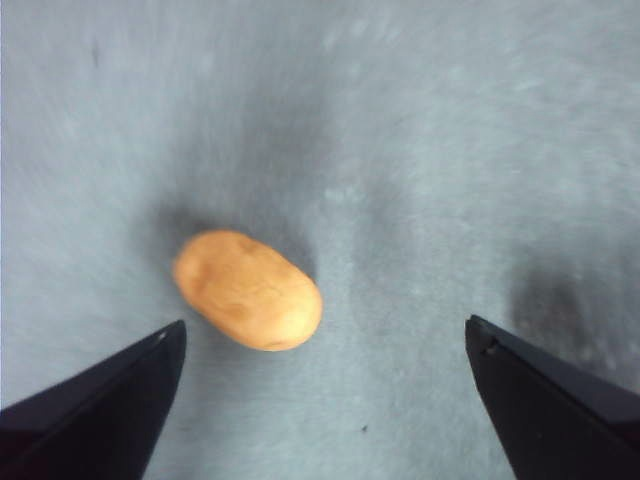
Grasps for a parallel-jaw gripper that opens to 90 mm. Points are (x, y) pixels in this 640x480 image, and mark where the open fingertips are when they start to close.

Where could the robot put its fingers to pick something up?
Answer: [[207, 344], [285, 245]]

